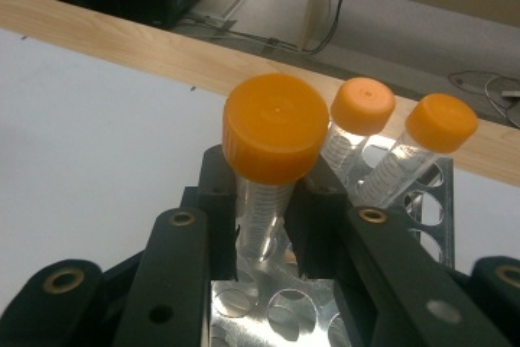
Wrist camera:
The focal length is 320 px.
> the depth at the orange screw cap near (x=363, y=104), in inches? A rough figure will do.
4 inches
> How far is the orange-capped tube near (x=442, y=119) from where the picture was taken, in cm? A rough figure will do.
11 centimeters
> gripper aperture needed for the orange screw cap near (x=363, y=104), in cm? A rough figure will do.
2 centimeters
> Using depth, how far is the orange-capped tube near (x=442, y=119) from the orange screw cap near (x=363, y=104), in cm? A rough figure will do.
3 centimeters
